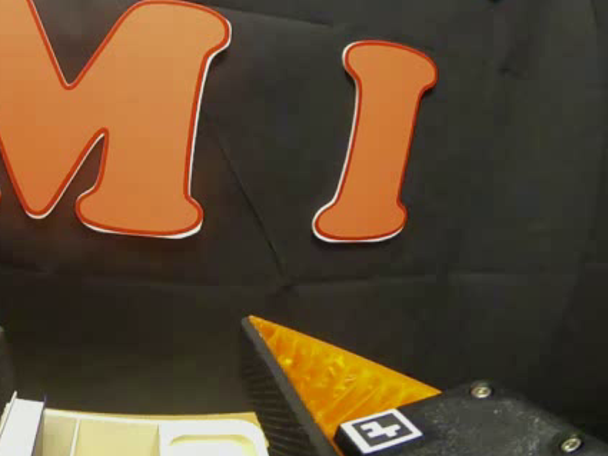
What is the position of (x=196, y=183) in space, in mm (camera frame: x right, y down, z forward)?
(-129, -60, 540)

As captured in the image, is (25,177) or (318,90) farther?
(318,90)

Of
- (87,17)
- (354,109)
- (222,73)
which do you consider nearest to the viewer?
(87,17)

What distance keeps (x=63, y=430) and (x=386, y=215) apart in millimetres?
522

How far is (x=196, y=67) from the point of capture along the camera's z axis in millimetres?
490

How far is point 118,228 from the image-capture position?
1.694ft

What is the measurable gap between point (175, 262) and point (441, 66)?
511 mm

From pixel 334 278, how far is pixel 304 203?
14.7cm

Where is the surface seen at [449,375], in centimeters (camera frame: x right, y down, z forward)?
(35.4, 37.0, 93.6)

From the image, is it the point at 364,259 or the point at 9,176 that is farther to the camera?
the point at 364,259

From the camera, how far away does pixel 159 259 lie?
56.1 cm

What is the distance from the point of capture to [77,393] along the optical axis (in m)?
0.62

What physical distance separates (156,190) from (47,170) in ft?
0.43

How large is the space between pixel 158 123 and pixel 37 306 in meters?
0.32

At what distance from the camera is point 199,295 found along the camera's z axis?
1.990 feet

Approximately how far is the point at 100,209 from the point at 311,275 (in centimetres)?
31.5

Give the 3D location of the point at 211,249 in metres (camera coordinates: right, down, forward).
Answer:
(-0.117, 0.031, 0.584)

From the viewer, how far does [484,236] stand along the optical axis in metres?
0.82

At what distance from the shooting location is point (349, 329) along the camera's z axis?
74.6 centimetres

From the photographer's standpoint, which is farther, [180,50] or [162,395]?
[162,395]

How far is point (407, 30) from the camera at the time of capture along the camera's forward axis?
0.62 meters

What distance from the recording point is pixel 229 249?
595 millimetres

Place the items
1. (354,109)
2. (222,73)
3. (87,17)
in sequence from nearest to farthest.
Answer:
(87,17) < (222,73) < (354,109)
